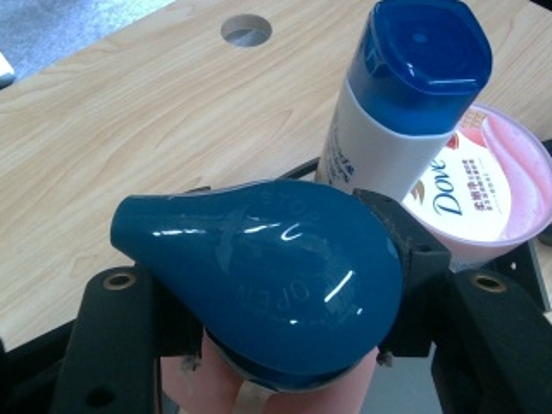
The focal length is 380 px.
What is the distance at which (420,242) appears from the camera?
0.272 ft

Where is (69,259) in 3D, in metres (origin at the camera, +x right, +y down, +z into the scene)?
(-0.141, 0.036, 0.245)

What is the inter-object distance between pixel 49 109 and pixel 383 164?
29.6 centimetres

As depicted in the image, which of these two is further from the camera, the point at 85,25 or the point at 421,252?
the point at 85,25

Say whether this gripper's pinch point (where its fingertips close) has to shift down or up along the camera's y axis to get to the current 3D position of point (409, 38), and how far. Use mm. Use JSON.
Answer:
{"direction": "up", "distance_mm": 56}

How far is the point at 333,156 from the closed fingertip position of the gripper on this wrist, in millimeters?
57

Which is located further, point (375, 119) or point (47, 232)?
point (47, 232)

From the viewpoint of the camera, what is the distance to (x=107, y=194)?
27.0cm

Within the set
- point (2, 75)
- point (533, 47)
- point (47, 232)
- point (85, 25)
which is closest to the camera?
point (47, 232)

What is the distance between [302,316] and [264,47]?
332 millimetres

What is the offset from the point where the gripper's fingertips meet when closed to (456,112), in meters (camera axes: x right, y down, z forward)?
(0.052, -0.035, 0.000)

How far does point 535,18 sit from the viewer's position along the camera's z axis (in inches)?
15.43

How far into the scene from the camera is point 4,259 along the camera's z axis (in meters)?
0.241

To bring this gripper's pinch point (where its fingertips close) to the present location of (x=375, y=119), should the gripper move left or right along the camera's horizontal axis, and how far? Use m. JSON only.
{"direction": "right", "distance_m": 0.031}

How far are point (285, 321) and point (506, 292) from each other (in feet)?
0.138

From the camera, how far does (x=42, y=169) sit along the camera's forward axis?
276 mm

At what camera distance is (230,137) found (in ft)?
0.988

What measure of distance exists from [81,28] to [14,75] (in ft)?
0.963

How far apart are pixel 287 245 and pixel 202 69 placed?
0.304 metres

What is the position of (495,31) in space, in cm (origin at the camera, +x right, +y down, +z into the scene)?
(21.3, -17.0, 38.0)

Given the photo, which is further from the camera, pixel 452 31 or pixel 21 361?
pixel 452 31

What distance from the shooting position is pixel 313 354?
0.227 ft

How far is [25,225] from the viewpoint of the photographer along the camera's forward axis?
0.834ft

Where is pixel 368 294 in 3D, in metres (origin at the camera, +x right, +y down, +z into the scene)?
(0.017, 0.016, 0.071)

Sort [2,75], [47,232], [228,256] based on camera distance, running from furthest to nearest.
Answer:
[2,75]
[47,232]
[228,256]

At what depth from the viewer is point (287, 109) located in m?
0.318

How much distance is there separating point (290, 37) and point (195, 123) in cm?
13.5
